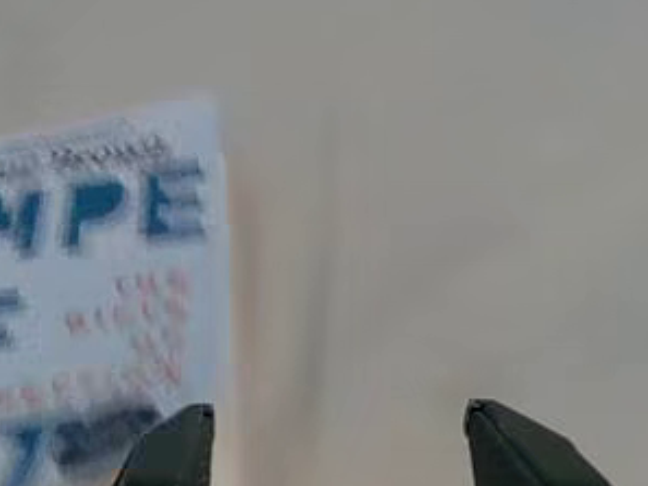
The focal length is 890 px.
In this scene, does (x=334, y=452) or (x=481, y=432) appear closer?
(x=481, y=432)

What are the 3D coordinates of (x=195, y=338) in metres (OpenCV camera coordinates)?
(-0.043, 0.032, 0.291)

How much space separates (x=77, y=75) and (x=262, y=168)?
0.385 ft

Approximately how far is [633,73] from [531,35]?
0.057m

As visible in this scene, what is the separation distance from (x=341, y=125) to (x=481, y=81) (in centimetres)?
8.5

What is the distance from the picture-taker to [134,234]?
1.091ft

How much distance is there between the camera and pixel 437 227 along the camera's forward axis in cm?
38.5

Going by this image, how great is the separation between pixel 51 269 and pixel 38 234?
0.022 meters

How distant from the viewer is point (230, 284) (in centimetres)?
31.2

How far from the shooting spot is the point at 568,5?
532 millimetres

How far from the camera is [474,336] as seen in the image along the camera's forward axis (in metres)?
0.342

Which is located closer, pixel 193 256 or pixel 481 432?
pixel 481 432

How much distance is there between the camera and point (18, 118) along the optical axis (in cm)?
41.3

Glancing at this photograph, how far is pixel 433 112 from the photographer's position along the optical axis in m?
0.445

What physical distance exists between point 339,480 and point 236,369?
0.054 metres

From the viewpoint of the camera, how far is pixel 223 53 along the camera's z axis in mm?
465

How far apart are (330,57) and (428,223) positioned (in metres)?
0.130

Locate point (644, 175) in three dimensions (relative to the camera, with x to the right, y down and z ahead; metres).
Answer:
(0.147, -0.030, 0.426)

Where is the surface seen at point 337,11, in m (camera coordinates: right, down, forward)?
(0.006, -0.127, 0.504)

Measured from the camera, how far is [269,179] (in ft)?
1.295
